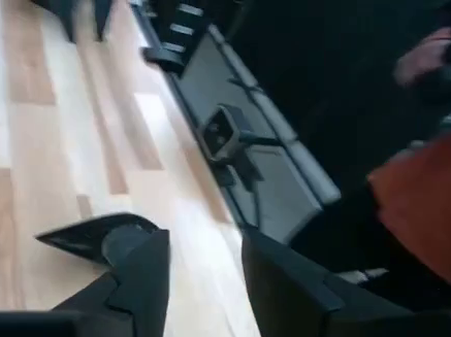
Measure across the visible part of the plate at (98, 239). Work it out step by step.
Actual size ≈ 3.3 cm
Opposite edges: (93, 218), (104, 263)
Size in the image = √((104 − 93)² + (263 − 218)²) = 46 px
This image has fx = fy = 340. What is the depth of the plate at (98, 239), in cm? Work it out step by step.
Distance from the camera = focal length × actual size / size in the image = 340 × 3.3 / 46 = 24.4 cm
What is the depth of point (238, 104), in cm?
226.0
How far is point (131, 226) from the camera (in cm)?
25.0
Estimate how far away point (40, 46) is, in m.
0.35
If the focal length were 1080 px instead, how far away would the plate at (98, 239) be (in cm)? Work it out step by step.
Distance from the camera = focal length × actual size / size in the image = 1080 × 3.3 / 46 = 77.5 cm
